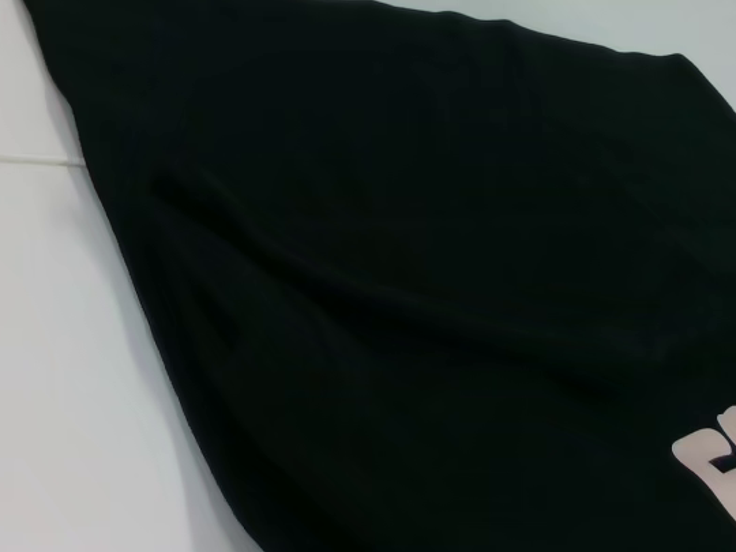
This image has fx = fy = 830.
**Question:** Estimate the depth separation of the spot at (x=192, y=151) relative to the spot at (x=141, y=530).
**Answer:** 116 mm

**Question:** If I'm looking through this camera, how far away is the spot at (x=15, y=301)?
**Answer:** 257 mm

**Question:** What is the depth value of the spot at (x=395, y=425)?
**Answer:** 259 mm

